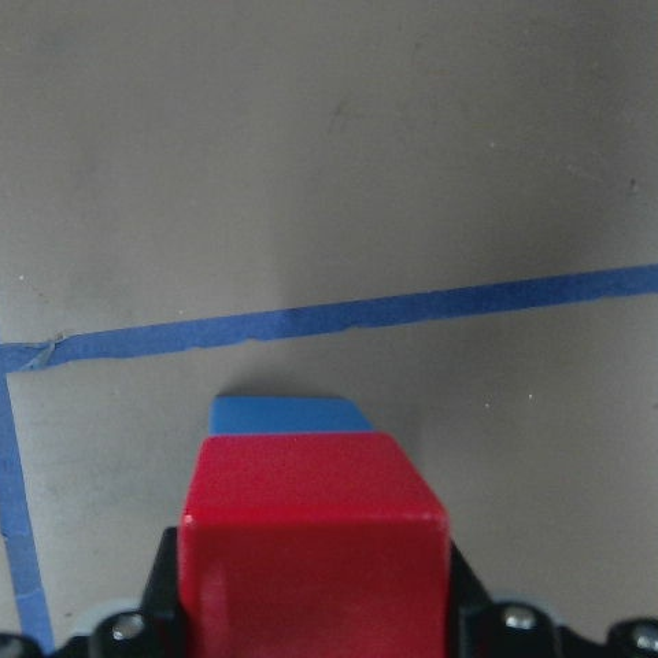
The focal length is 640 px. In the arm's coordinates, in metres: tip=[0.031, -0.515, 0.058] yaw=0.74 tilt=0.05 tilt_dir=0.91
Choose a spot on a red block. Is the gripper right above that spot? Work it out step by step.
Red block: pixel (314, 538)
Where the gripper would land: (301, 558)
Gap right in the image: about -0.002 m
Gap up in the image: about 0.019 m
Image right, in the arm's axes = (cos(yaw), sin(yaw)) = (cos(0.74), sin(0.74)) = (0.738, 0.674)
Image up, in the arm's axes = (-sin(yaw), cos(yaw)) = (-0.674, 0.738)
Move = gap right * image right + gap up * image up = -0.002 * (0.738, 0.674) + 0.019 * (-0.674, 0.738) = (-0.014, 0.013) m
New position = tip + move = (0.031, -0.515) + (-0.014, 0.013) = (0.017, -0.502) m
Distance to move = sqrt((-0.014)^2 + 0.013^2) = 0.019 m
Lined up (within 0.02 m)? 0.019 < 0.02, so yes
